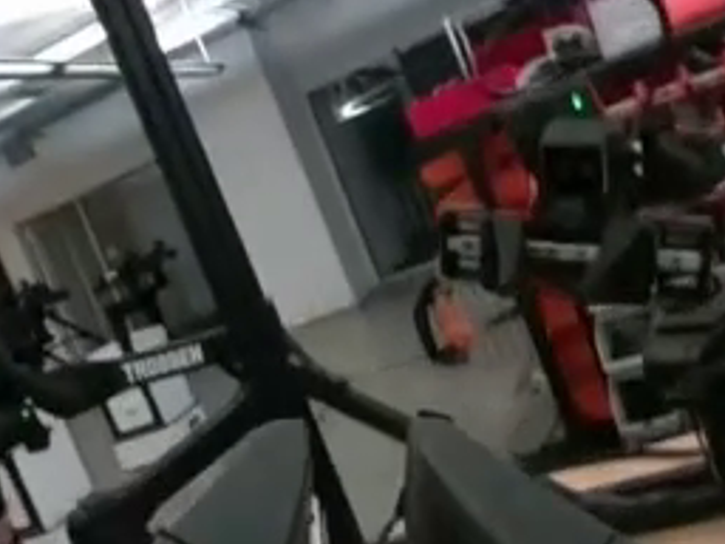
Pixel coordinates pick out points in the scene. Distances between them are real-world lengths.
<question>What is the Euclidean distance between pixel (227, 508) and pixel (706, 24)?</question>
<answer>About 2.28 m</answer>
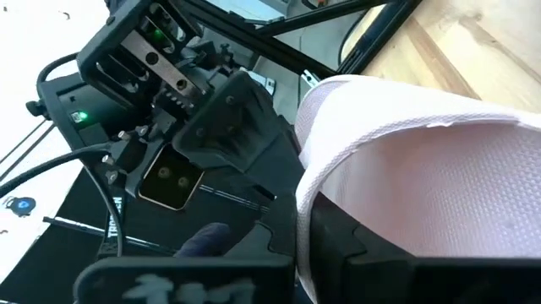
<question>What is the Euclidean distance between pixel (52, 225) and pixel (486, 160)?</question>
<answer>About 2.01 m</answer>
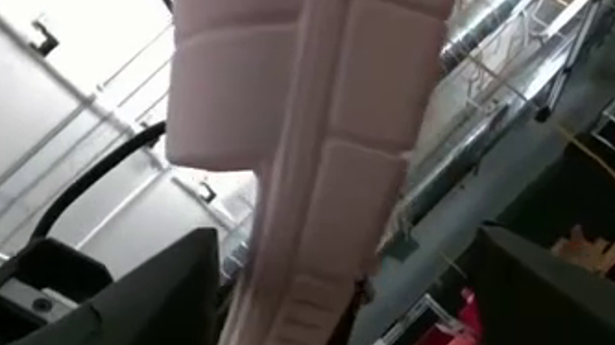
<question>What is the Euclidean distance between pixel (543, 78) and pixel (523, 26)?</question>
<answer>About 0.47 m</answer>
